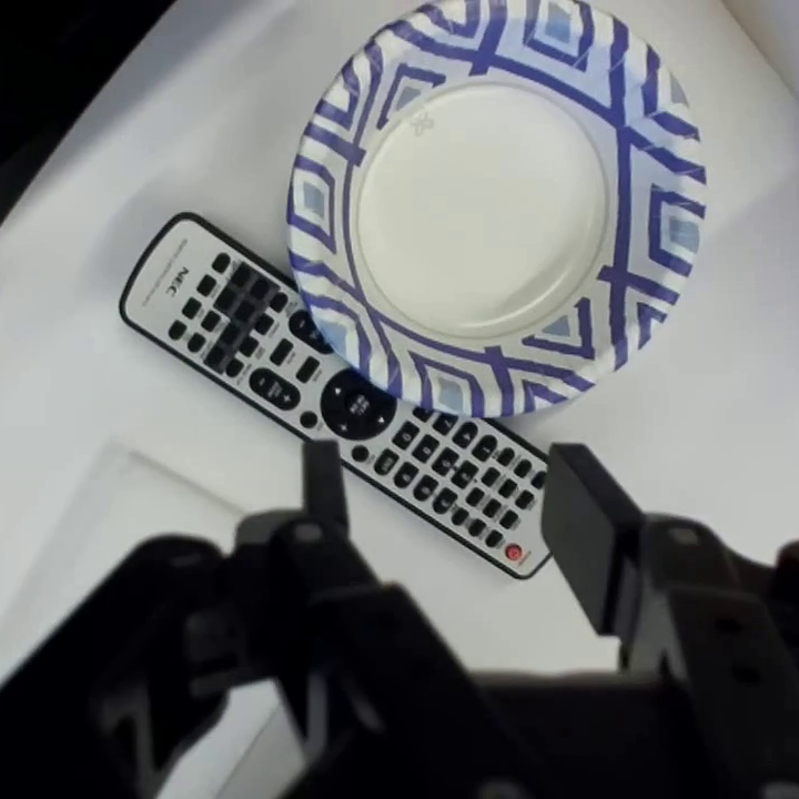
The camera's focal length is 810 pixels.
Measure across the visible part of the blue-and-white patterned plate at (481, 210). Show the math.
Real span: about 14.6 cm
Edge pixels: (287, 208), (703, 208)
Apparent span = 703 - 287 = 416 px
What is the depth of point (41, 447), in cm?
34.3
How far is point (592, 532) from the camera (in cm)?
14.1
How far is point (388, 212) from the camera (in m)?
0.318
